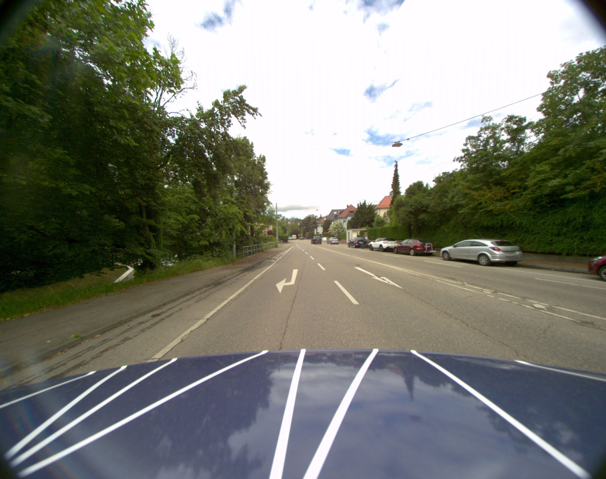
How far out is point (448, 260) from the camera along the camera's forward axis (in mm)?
13752

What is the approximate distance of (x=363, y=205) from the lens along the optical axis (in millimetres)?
50762

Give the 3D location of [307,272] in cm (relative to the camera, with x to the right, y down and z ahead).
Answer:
(20, 164, 1059)

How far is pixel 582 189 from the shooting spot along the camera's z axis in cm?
947

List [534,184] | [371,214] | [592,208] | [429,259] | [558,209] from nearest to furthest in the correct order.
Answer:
[592,208] < [558,209] < [534,184] < [429,259] < [371,214]

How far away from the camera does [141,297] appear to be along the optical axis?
6416mm

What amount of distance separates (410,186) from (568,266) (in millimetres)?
12685

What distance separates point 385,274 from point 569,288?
5.33m

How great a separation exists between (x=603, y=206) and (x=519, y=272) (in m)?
4.20

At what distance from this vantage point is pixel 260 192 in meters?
22.4

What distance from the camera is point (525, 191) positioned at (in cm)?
1295

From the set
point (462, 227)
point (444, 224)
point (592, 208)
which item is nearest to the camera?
point (592, 208)

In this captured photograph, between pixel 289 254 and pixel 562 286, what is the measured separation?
19059 millimetres

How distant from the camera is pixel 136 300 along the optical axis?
6.12 meters

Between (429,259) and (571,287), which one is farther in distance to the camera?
(429,259)

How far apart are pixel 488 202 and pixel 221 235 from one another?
57.6 feet

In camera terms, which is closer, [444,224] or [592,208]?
[592,208]

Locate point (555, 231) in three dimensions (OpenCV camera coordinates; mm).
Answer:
(12690, -401, 10764)

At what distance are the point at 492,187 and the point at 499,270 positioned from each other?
7029 millimetres

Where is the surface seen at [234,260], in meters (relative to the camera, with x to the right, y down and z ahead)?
(-5.12, 1.60, 16.04)

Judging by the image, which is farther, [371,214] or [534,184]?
[371,214]

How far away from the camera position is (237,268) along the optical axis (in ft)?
42.2

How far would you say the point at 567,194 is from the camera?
11445 millimetres
